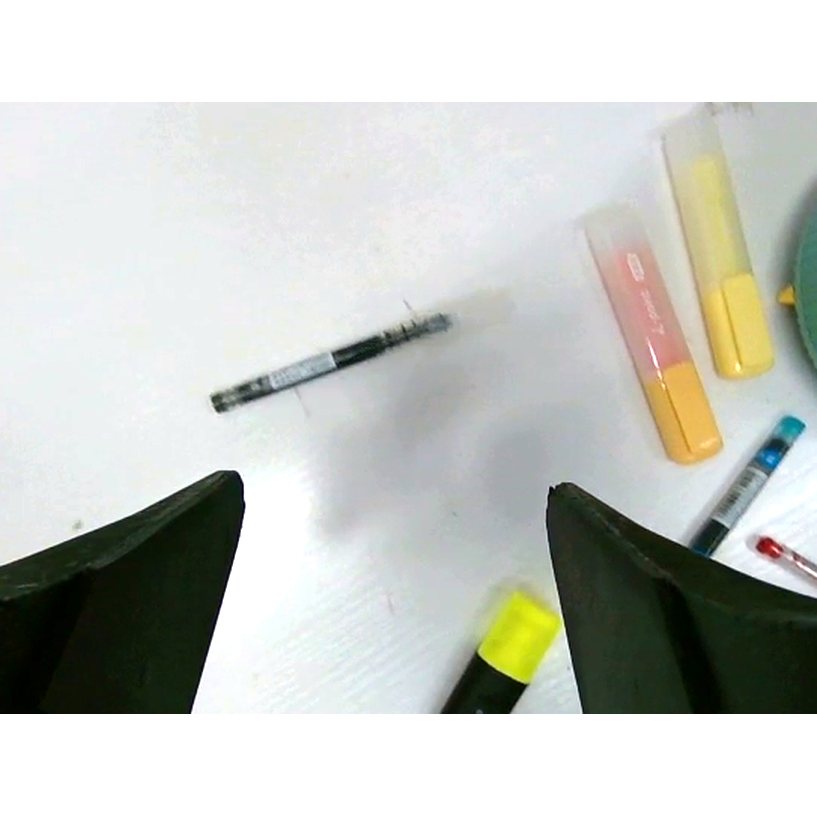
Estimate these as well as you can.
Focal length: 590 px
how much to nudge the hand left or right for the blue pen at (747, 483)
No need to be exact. Right by 16 cm
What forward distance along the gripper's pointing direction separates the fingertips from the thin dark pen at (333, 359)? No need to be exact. 11 cm
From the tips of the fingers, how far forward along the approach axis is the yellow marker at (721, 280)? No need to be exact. 14 cm
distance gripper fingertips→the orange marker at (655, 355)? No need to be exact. 17 cm
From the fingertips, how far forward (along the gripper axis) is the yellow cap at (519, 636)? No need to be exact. 1 cm
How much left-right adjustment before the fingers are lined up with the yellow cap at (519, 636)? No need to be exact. Right by 5 cm
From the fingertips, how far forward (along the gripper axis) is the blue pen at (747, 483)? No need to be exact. 7 cm
